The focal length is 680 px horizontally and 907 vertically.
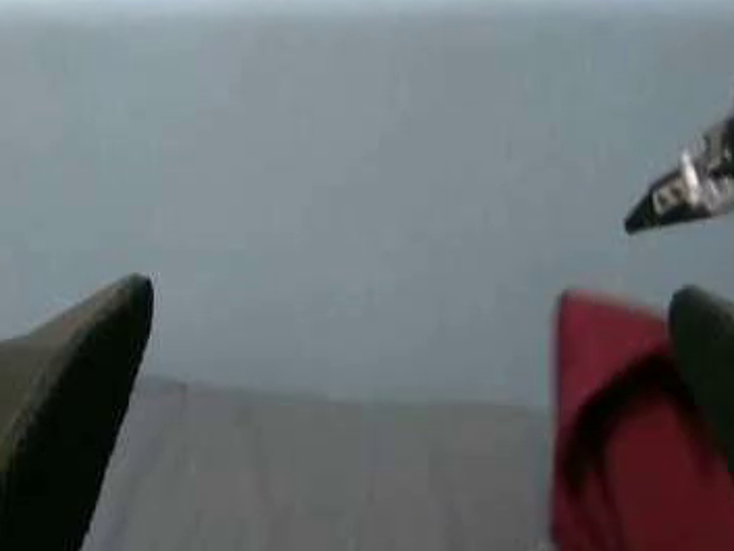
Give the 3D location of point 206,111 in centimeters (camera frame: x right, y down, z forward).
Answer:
(-18.4, -14.1, 77.9)

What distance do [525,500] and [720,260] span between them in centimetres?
35.4

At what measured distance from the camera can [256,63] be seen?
76.6 cm

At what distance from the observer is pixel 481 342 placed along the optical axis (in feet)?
2.57

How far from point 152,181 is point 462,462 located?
443mm

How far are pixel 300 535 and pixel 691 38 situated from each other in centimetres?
55.4

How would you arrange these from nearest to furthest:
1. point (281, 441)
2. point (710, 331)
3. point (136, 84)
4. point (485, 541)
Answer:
point (710, 331)
point (485, 541)
point (281, 441)
point (136, 84)

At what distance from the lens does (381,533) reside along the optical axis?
0.51m

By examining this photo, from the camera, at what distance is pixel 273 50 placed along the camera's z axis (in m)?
0.76

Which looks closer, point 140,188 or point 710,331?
point 710,331

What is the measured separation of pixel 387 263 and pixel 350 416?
0.528ft

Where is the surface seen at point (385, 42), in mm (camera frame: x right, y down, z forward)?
(20, -191, 749)

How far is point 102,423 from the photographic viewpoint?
10.7 cm

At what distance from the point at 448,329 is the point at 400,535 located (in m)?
0.30

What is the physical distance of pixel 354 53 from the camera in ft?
2.47

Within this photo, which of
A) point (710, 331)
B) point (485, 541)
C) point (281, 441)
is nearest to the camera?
point (710, 331)

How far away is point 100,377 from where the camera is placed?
0.349 feet

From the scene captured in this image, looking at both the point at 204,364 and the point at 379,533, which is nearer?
the point at 379,533

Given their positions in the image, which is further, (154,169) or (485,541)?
(154,169)

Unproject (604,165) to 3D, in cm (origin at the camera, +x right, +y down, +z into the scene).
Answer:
(25.7, -8.9, 74.1)

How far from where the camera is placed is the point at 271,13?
760 mm

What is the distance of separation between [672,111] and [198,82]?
521 millimetres

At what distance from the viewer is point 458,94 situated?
748 millimetres
